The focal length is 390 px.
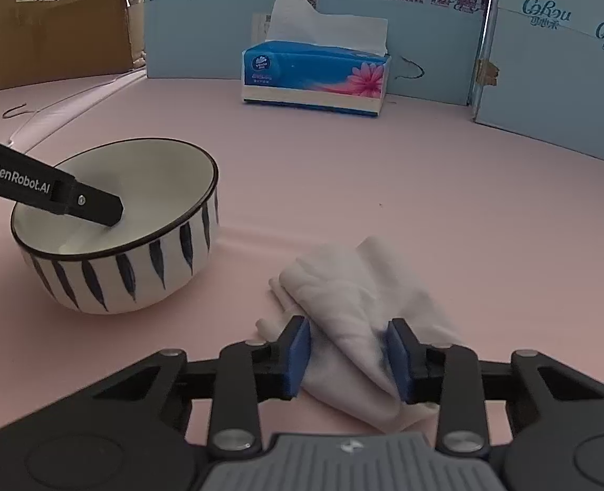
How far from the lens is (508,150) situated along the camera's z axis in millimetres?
348

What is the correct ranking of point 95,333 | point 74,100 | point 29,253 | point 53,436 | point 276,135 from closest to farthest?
point 53,436, point 29,253, point 95,333, point 276,135, point 74,100

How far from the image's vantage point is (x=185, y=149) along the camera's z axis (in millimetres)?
204

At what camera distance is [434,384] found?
8.4 centimetres

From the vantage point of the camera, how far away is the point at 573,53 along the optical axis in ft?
1.000

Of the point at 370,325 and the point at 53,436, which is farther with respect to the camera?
the point at 370,325

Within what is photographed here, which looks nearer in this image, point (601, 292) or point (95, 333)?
point (95, 333)

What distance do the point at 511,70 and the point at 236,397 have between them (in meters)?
0.425

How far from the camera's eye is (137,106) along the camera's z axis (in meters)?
0.421

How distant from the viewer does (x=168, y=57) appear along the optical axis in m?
0.502

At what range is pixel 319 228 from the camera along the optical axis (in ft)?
0.783

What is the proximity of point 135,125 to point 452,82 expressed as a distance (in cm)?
37.8

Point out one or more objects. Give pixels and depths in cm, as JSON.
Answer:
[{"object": "bowl", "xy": [134, 262], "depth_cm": 14.4}, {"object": "blue tissue box", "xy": [316, 77], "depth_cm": 37.8}, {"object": "crumpled white cloth", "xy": [366, 299], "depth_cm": 15.6}, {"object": "brown cardboard box", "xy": [60, 25], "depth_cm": 51.4}, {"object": "bench", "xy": [450, 199], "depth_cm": 27.0}]

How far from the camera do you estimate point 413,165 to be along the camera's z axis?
30.9 cm

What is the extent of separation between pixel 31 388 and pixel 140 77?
0.530m

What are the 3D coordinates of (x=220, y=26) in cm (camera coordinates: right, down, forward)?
(-11.8, -29.1, 46.1)

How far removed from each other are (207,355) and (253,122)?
0.271m

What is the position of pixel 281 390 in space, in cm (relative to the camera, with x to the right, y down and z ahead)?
(-0.5, 3.5, 9.1)
